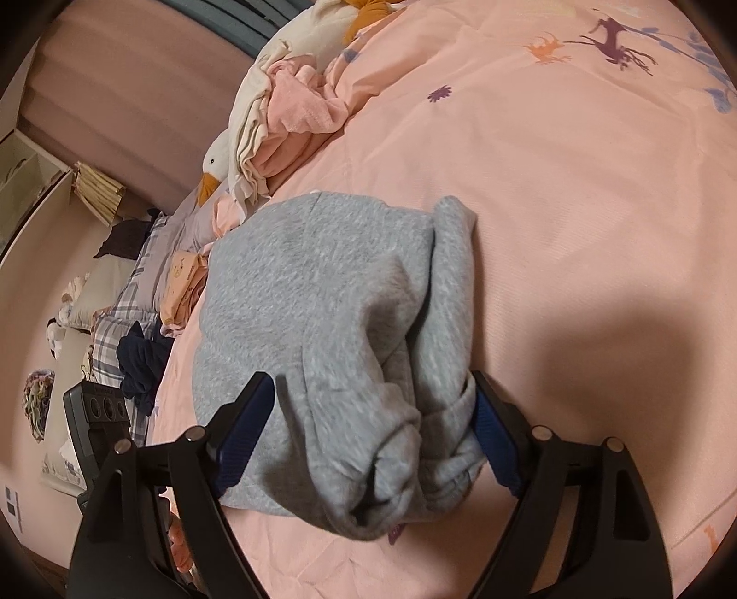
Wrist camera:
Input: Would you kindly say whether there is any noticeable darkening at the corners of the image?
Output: Yes, the corners are dark.
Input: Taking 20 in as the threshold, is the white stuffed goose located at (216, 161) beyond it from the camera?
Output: Yes.
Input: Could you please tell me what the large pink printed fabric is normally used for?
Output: Covering a bed
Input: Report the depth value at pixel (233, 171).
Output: 15.6 in.
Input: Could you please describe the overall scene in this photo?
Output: A gripper with two black fingers and blue pads is positioned around a folded grey fabric item on a pink printed bedspread. Behind it are a white plush bird with an orange beak, some bunched-up cream and pink fabric, and other clothes and bedding. The view is tilted, with pale walls and curtains in the background.
